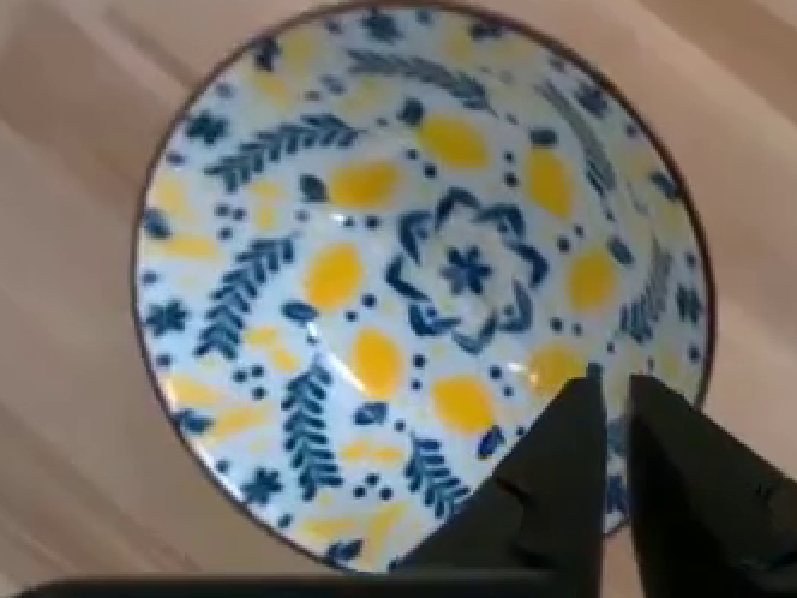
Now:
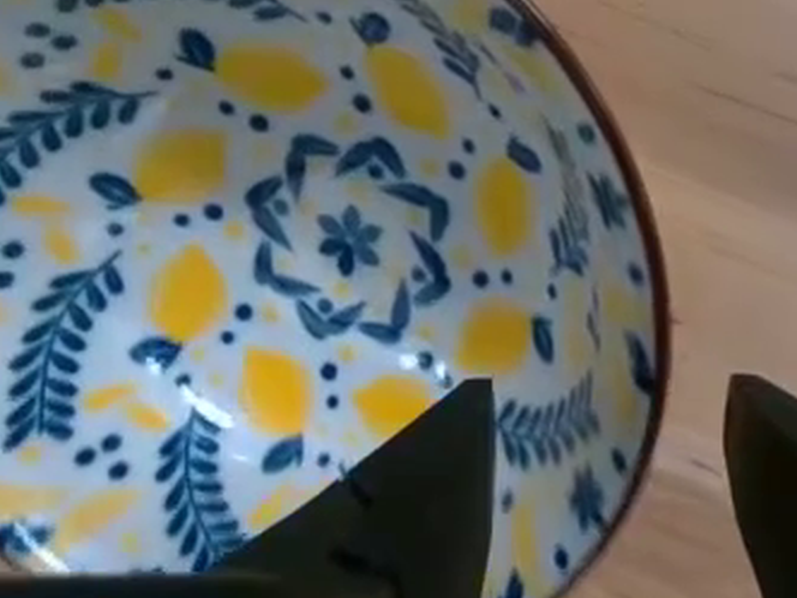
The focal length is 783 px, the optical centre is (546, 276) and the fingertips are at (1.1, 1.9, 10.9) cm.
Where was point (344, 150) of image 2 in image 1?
[484, 206]
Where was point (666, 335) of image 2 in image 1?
[703, 398]
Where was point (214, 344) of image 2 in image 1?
[341, 318]
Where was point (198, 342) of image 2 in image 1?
[330, 313]
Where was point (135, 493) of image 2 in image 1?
[267, 412]
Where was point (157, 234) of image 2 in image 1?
[328, 227]
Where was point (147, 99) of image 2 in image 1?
[362, 135]
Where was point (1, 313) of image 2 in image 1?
[217, 257]
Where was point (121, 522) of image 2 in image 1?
[254, 431]
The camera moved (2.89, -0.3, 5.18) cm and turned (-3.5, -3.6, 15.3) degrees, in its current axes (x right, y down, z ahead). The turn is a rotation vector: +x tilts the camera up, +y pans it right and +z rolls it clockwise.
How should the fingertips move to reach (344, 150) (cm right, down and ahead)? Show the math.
In image 1: (484, 206)
Lens distortion: small
Without the rotation = (484, 206) rotated by (3.5, 3.6, -15.3) degrees = (510, 171)
Disparity in x = 510 - 344 = 166 px
Pixels from centre = 510 - 546 = -36 px
Depth = (focal length · move right - pixels from centre · move ahead) / disparity = (783 · 2.89 - (-36) · 5.18) / 166 = (2262.87 - (-186.48)) / 166 = 2449.35 / 166 = 14.8 cm
Right of the camera = (x - centre x) · depth / focal length = (344 - 546) · 14.8 / 783 = -3.8 cm
Down from the camera = (y - centre y) · depth / focal length = (150 - 276) · 14.8 / 783 = -2.4 cm
From the fingertips = (right, down, depth) - fingertips = (-3.8, -2.4, 14.8) - (1.1, 1.9, 10.9) = (-4.9, -4.3, 3.9) cm
Would closing now pinch that exact spot? no
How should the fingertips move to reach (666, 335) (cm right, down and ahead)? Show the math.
In image 1: (703, 398)
Lens distortion: small
Without the rotation = (703, 398) rotated by (3.5, 3.6, -15.3) degrees = (774, 299)
Disparity in x = 774 - 666 = 108 px
Pixels from centre = 774 - 546 = 228 px
Depth = (focal length · move right - pixels from centre · move ahead) / disparity = (783 · 2.89 - 228 · 5.18) / 108 = (2262.87 - 1181.04) / 108 = 1081.83 / 108 = 10.0 cm
Right of the camera = (x - centre x) · depth / focal length = (666 - 546) · 10.0 / 783 = 1.5 cm
Down from the camera = (y - centre y) · depth / focal length = (335 - 276) · 10.0 / 783 = 0.8 cm
From the fingertips = (right, down, depth) - fingertips = (1.5, 0.8, 10.0) - (1.1, 1.9, 10.9) = (0.4, -1.1, -0.9) cm
Would closing now pinch that exact spot? maybe
